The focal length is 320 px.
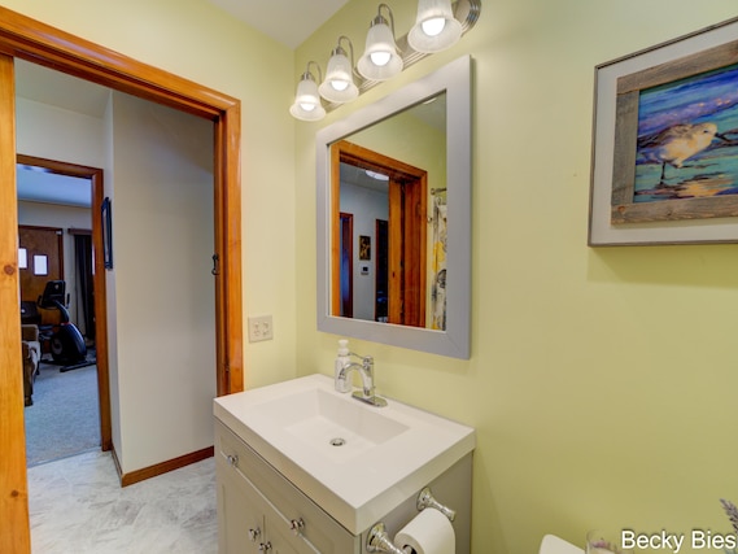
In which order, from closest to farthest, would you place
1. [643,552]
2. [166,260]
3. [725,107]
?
[725,107] < [643,552] < [166,260]

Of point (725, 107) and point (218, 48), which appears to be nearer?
point (725, 107)

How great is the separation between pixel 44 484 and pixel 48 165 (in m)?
2.04

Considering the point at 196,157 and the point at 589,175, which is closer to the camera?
the point at 589,175

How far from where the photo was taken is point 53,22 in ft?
3.20

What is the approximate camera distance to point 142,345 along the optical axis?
204 centimetres

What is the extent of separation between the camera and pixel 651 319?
694mm

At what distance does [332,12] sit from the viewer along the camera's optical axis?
1.36 meters

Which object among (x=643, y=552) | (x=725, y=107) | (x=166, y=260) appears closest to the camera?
(x=725, y=107)

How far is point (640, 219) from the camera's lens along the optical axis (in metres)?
0.69

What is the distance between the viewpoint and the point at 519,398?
0.89 meters

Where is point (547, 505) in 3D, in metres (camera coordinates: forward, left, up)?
(0.84, -0.47, -0.60)

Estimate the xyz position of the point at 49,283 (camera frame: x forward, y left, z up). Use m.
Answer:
(5.22, 5.28, -0.11)

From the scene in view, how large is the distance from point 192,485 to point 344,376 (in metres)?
1.56

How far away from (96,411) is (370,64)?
379 cm

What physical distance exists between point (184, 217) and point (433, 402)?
2037 mm

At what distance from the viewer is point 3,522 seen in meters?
1.03

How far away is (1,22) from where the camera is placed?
0.89 metres

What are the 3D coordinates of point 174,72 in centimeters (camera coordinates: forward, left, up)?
(123, 75, 79)

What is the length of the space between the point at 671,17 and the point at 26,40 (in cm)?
167

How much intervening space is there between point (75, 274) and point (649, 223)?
7876 mm

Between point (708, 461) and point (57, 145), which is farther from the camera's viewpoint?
point (57, 145)

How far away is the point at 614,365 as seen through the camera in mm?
739
